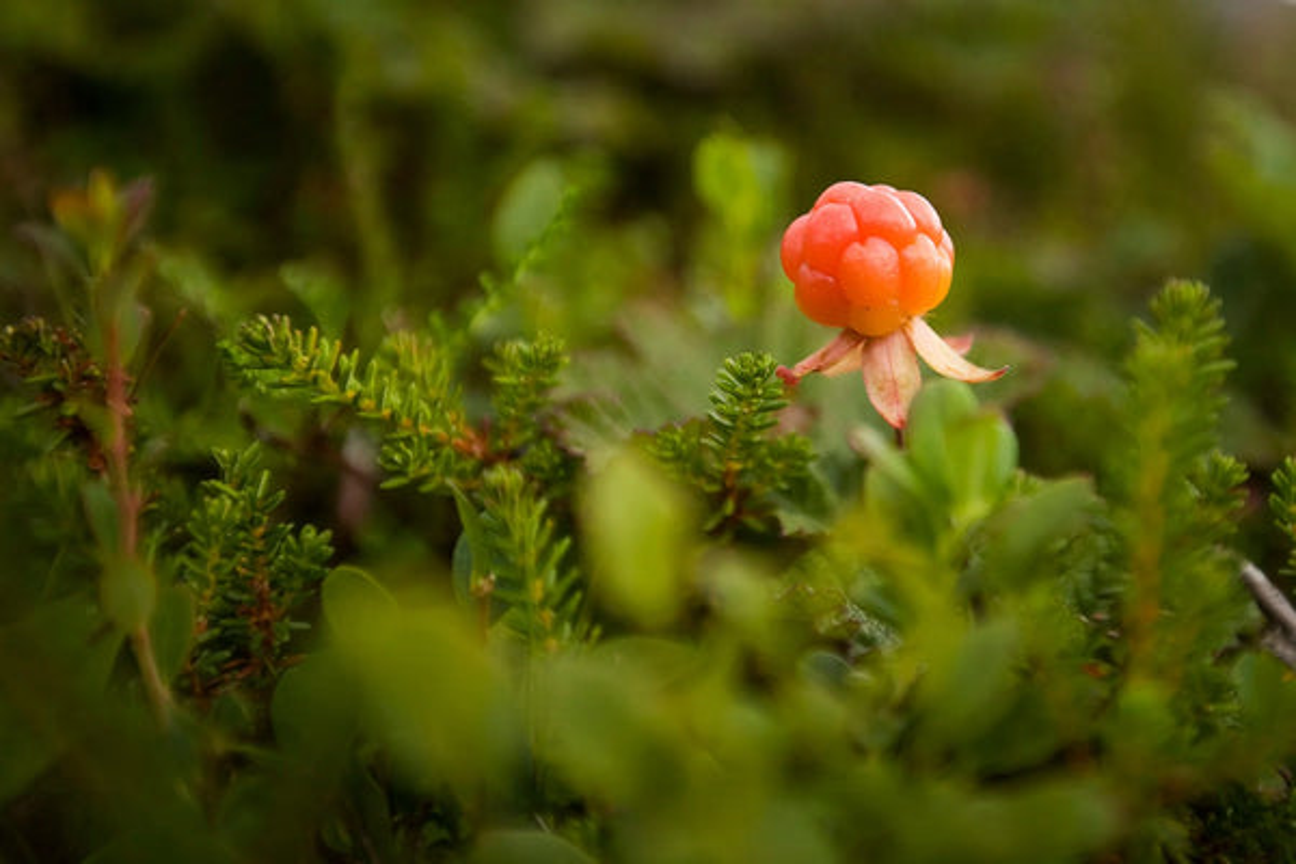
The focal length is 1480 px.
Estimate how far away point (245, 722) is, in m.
0.13
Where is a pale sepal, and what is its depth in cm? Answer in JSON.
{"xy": [891, 376], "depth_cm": 15.0}
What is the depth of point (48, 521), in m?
0.14
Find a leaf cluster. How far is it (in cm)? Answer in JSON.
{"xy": [247, 575], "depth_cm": 13.7}
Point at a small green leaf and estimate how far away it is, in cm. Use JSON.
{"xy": [638, 538], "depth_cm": 10.7}
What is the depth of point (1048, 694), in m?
0.12
